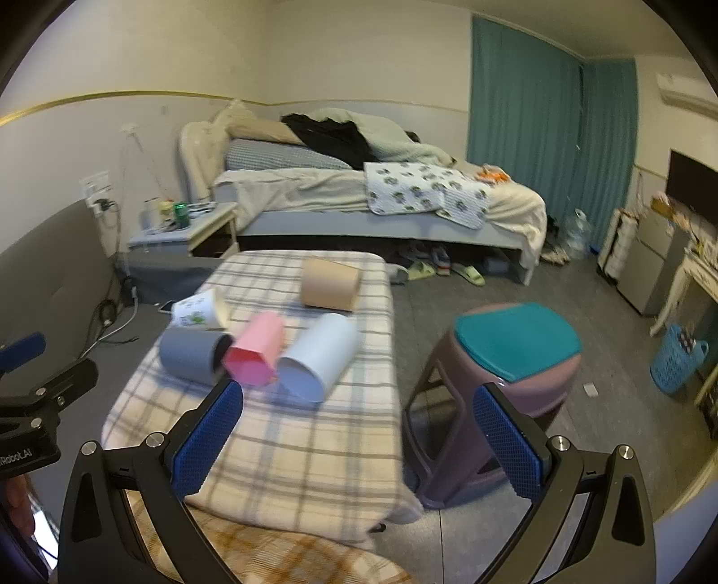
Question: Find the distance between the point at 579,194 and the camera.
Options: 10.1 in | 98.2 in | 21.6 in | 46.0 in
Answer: 98.2 in

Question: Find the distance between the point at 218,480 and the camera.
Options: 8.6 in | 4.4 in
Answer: 8.6 in

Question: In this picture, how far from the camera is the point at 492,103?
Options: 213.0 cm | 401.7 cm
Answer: 213.0 cm

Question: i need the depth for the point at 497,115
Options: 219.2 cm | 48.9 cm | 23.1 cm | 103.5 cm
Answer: 219.2 cm

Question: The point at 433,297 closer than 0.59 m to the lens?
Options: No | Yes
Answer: No

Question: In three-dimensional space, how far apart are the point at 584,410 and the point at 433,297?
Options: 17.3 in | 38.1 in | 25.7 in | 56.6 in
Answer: 38.1 in

